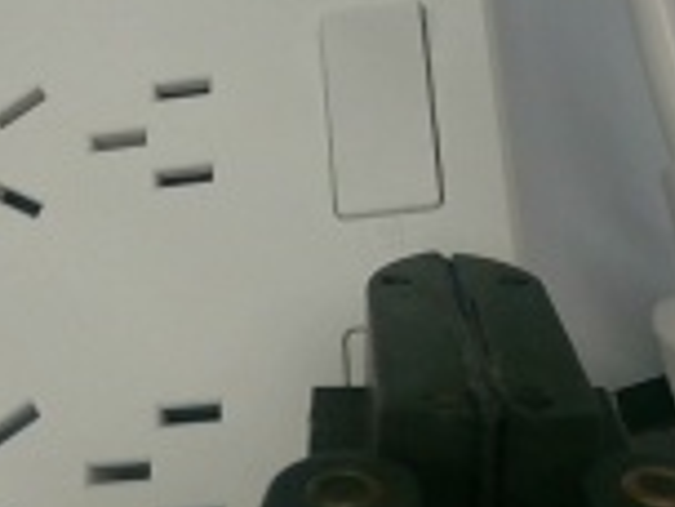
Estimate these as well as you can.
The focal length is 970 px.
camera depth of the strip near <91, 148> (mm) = 132
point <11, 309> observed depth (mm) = 127
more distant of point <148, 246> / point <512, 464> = point <148, 246>
